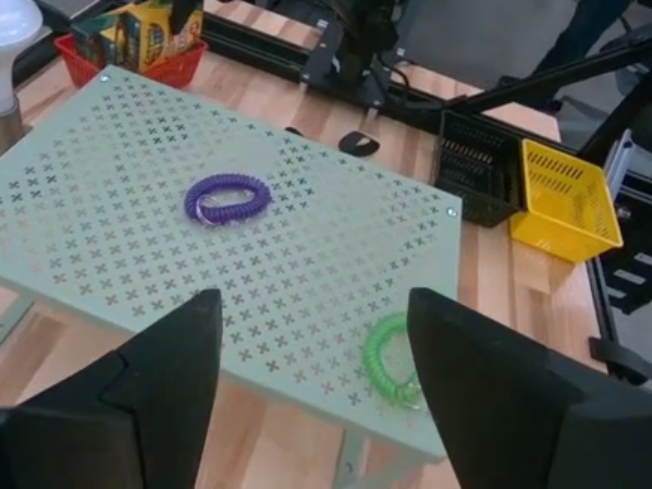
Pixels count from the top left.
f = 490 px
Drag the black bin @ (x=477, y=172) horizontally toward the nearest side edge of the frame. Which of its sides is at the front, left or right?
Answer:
right
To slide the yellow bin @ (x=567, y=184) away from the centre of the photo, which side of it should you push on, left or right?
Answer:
left
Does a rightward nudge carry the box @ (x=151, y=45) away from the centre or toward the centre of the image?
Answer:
toward the centre
